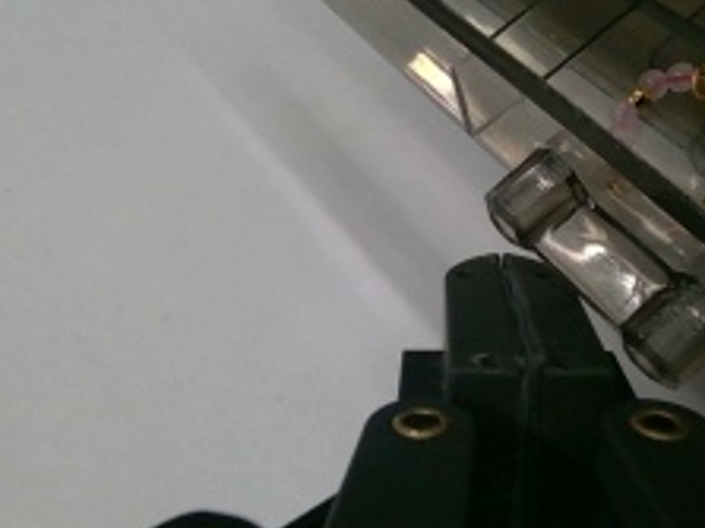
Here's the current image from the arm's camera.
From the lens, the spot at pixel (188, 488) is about 5.9 inches away.
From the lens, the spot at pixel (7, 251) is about 7.7 inches away.
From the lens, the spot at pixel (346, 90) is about 7.1 inches away.
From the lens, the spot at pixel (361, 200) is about 6.5 inches away.
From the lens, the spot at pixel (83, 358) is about 6.8 inches away.
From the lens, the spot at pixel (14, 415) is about 6.8 inches away.
